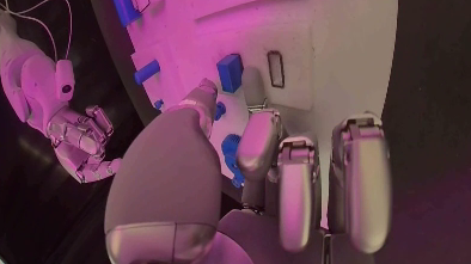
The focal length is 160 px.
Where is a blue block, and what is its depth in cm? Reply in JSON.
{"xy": [231, 71], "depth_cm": 13.3}
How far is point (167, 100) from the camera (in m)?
0.268
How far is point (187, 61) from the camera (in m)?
0.195
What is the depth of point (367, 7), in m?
0.071
